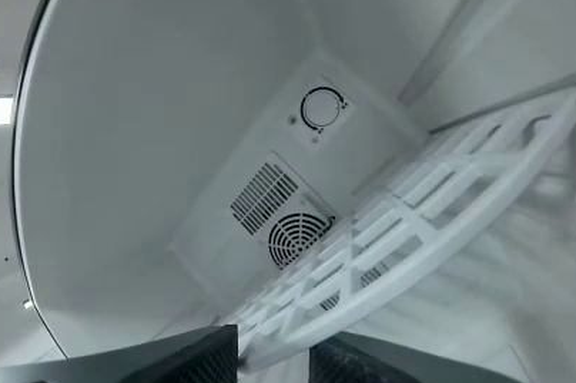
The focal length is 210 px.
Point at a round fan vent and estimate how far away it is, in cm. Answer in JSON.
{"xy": [297, 238], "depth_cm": 23.8}
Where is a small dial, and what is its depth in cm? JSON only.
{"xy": [321, 108], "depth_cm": 20.2}
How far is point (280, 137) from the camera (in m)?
0.225
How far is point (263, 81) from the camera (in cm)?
18.4
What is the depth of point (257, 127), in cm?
23.1
